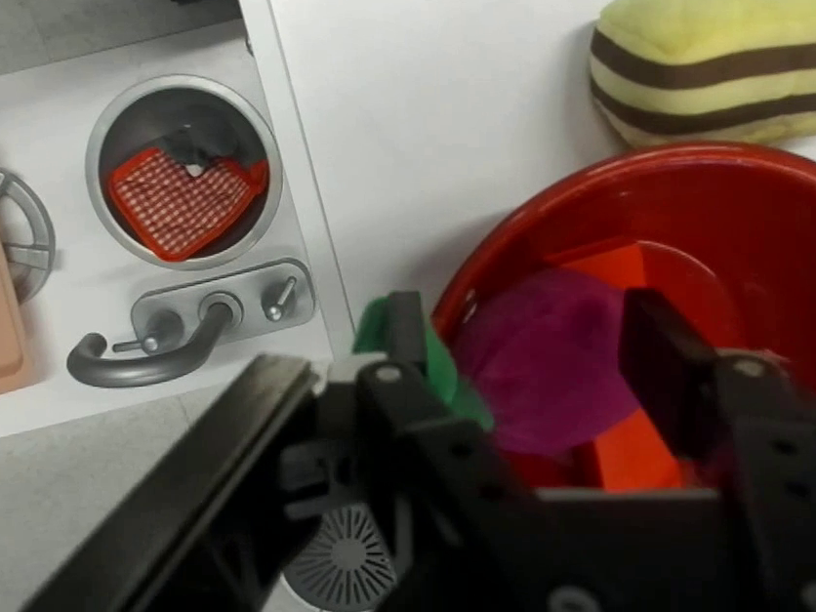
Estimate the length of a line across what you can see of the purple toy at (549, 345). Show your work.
True span ≈ 4.8 cm
Opposite edges: (515, 284), (599, 435)
Span in the image = √((599 - 515)² + (435 - 284)²) = 173 px
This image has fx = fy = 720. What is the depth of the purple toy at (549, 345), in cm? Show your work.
Depth = focal length · true span / span in the image = 720 · 4.8 / 173 = 20.0 cm
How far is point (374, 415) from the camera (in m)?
0.12
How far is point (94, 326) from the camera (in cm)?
62.0
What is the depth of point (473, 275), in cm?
18.7
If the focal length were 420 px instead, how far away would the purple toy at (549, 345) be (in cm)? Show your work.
Depth = focal length · true span / span in the image = 420 · 4.8 / 173 = 11.7 cm
